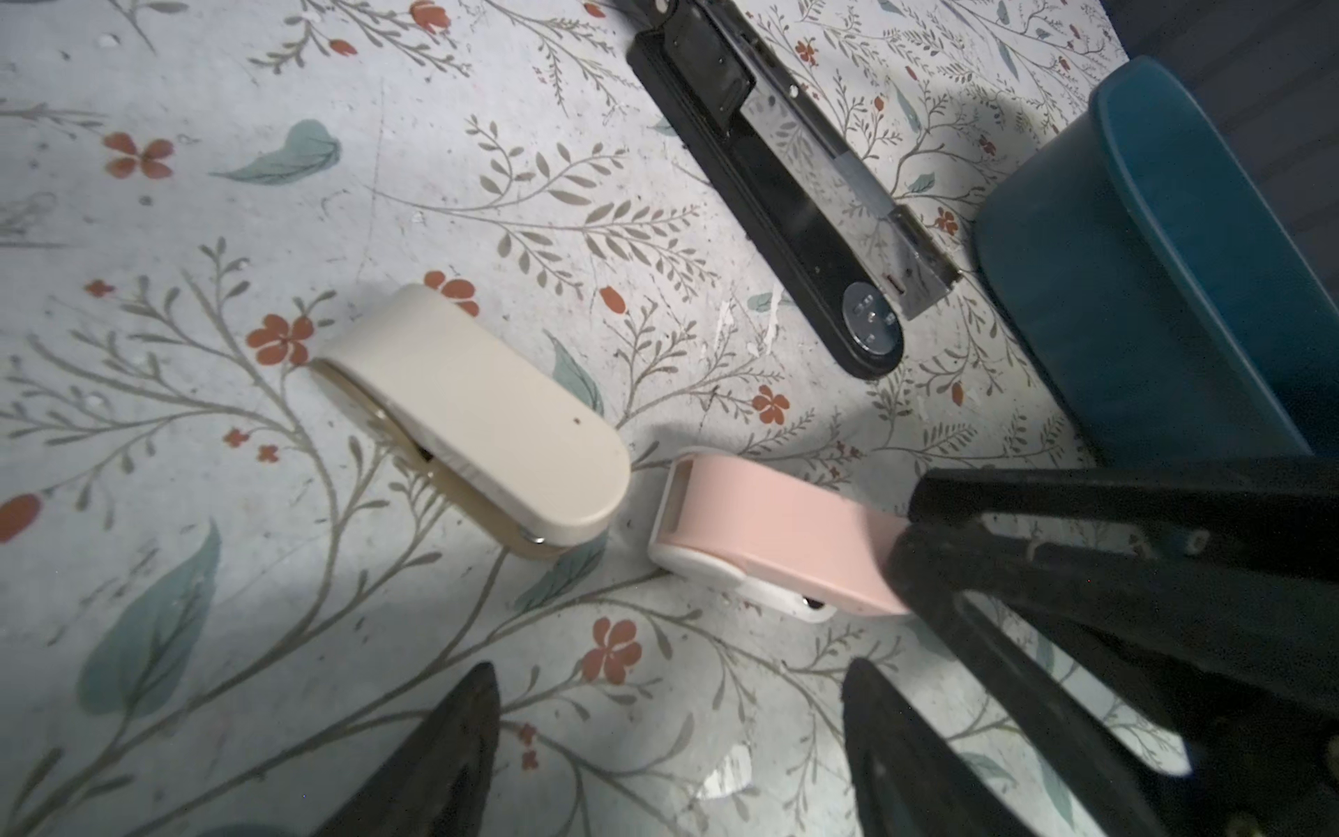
- What size is the small pink stapler at (755, 533) along its longest edge?
1: 5.6 cm
2: 2.9 cm
- 1
- For this image, determine the depth of the small cream stapler at (513, 448).
1: 8.6 cm
2: 17.0 cm
- 1
